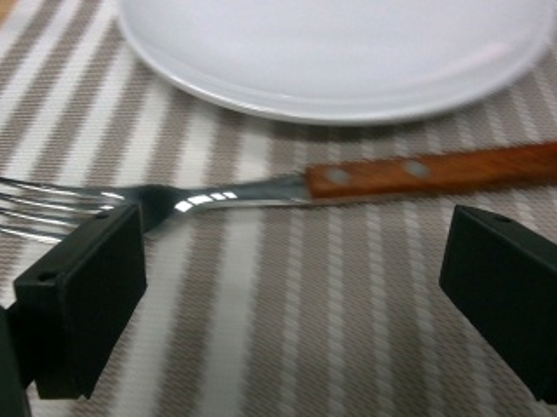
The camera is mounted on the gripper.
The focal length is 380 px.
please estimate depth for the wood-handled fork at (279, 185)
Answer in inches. approximately 5.1 inches
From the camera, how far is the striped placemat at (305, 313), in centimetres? approximately 11.2 centimetres
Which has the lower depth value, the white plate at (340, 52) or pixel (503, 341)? pixel (503, 341)
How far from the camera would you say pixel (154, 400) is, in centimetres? approximately 9.9 centimetres
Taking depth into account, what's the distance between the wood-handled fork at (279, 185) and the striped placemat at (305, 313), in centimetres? approximately 4.4 centimetres
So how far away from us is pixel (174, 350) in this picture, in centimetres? approximately 10.6 centimetres
